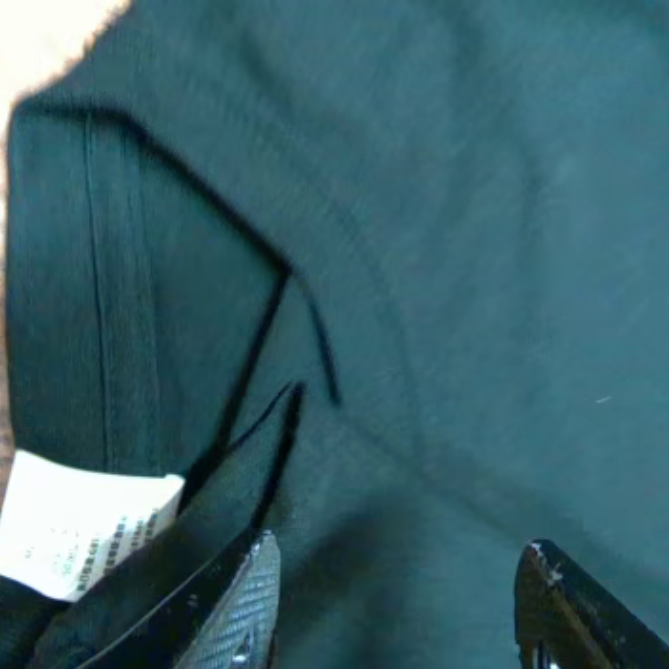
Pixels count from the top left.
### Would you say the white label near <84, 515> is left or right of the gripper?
left

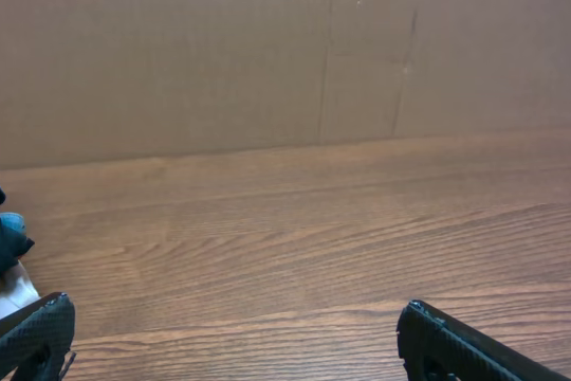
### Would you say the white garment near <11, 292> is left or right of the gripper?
left

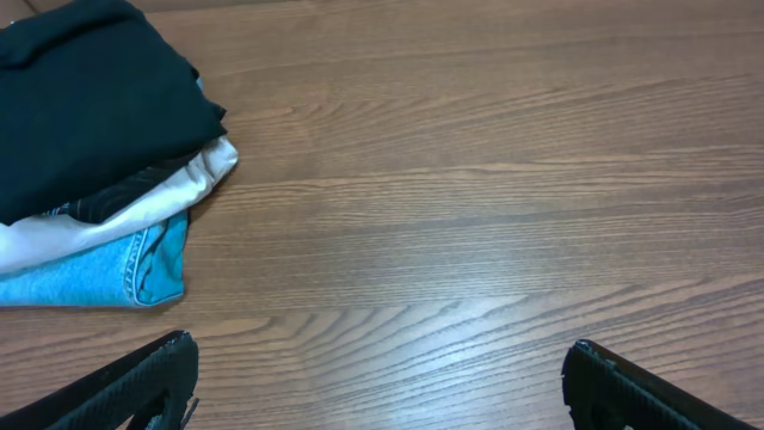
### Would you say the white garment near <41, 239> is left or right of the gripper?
left

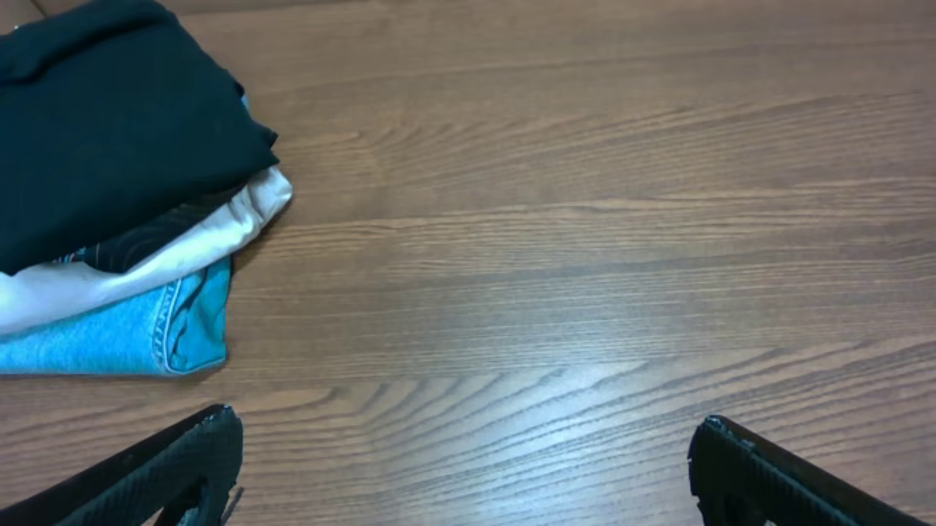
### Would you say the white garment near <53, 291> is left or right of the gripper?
left

